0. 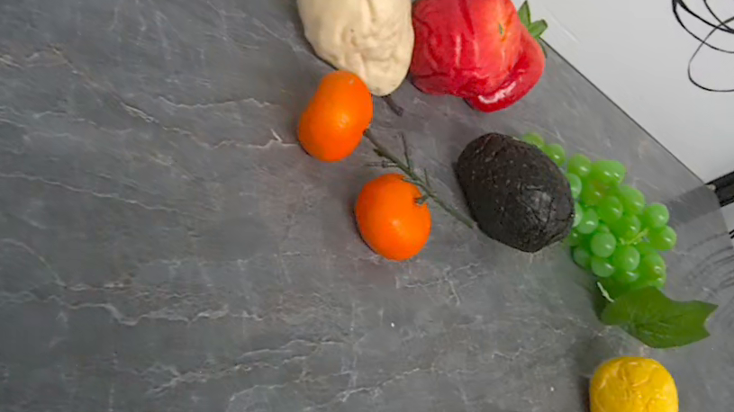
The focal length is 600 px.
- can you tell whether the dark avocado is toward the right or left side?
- Right
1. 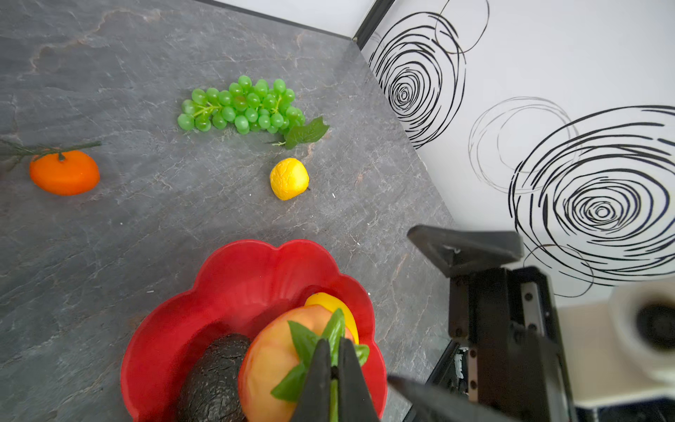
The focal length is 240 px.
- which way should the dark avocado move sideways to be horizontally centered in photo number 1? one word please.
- Right
